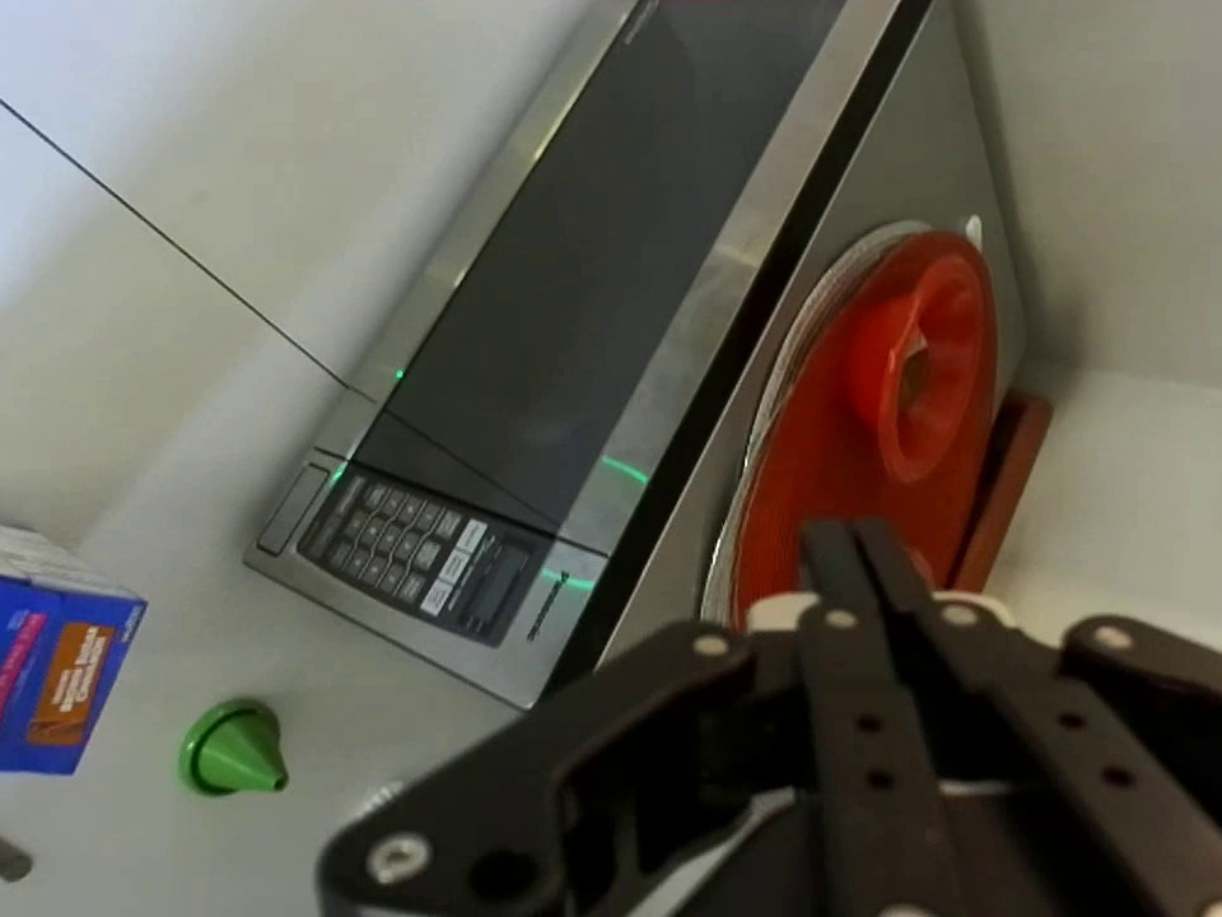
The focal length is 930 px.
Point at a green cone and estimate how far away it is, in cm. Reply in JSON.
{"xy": [231, 762], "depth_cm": 64.3}
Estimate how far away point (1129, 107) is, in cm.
70.9
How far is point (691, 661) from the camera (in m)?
0.116
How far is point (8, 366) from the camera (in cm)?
51.6
